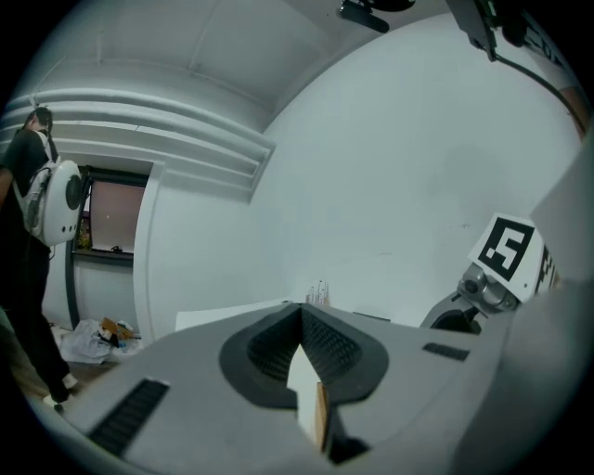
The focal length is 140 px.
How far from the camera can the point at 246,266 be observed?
1318 mm

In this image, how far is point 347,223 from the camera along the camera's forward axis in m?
0.579

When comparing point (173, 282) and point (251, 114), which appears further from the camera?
point (251, 114)

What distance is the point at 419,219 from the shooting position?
374 mm

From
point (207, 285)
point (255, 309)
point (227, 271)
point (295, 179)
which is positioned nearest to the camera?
point (255, 309)

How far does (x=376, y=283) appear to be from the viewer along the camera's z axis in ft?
1.507

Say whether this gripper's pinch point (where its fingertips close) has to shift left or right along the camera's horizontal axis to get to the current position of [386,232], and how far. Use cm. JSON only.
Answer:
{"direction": "right", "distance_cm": 31.5}

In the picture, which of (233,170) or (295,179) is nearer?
(295,179)

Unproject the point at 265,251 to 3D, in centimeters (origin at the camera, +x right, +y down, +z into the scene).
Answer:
(-23.7, 11.6, 104.8)

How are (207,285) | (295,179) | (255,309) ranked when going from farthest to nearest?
1. (207,285)
2. (295,179)
3. (255,309)

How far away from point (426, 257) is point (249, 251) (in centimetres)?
126.6

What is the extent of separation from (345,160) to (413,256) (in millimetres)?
509

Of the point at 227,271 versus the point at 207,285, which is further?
the point at 227,271

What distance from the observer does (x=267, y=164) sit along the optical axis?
1.204 m

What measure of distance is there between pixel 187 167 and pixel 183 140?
24.3 centimetres

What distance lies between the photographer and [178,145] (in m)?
0.876

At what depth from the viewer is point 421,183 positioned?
0.369 metres

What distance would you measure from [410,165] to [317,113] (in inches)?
29.83

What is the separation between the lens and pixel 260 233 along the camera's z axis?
114.0 centimetres

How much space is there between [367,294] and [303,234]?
1.430 feet

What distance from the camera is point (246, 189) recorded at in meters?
1.384

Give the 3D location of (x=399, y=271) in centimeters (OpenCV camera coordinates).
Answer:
(34.6, 11.7, 40.5)

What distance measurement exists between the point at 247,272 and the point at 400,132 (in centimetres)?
150.1

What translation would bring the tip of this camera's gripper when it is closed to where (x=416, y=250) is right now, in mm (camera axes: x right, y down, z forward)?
(379, -10, 263)

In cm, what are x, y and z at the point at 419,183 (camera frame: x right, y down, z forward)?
(42.1, -18.5, 37.6)

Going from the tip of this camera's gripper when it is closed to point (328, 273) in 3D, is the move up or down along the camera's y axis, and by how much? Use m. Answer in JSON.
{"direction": "down", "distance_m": 0.115}

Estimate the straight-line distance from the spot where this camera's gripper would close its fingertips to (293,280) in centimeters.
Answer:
70.4
